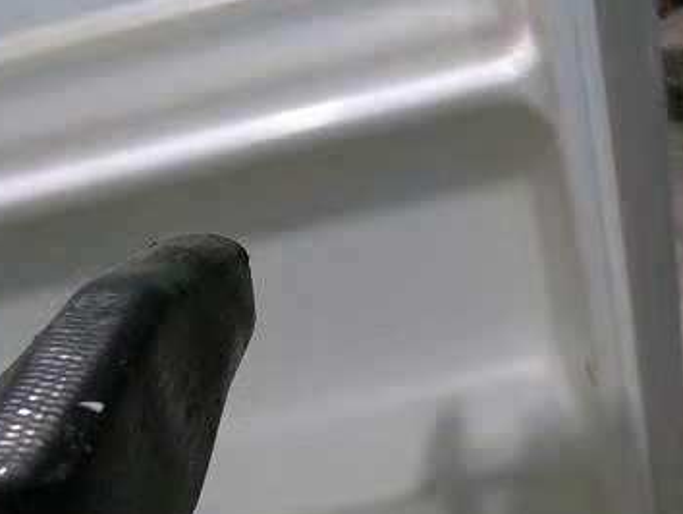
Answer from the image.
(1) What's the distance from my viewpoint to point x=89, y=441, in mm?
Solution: approx. 64 millimeters
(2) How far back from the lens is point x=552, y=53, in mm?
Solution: approx. 266 millimeters
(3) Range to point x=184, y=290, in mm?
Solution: approx. 82 millimeters
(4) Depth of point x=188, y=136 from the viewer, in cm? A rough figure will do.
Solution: approx. 29 centimeters
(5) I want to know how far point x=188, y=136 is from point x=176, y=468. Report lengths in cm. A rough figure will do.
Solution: approx. 23 centimeters
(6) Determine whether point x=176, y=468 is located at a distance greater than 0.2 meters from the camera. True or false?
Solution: false
